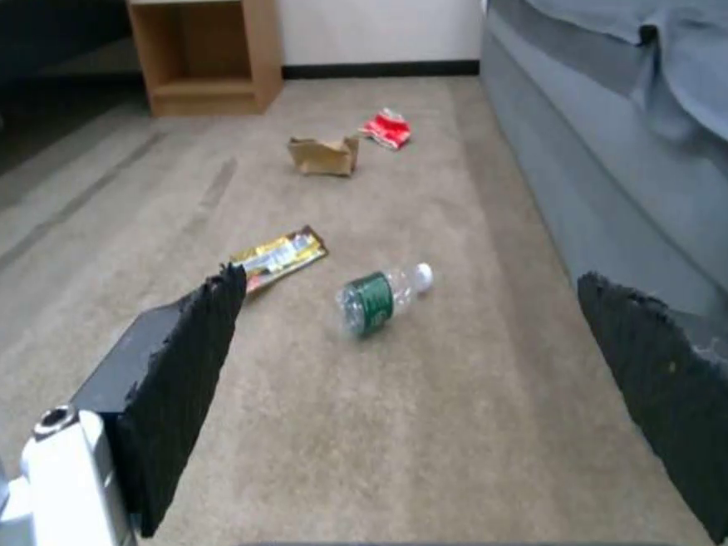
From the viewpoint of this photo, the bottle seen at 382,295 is 59.7cm away.
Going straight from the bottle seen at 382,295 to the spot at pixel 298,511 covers 25.4cm.
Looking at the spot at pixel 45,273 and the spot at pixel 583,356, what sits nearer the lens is the spot at pixel 583,356.
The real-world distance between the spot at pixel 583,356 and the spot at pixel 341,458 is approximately 36.0cm.
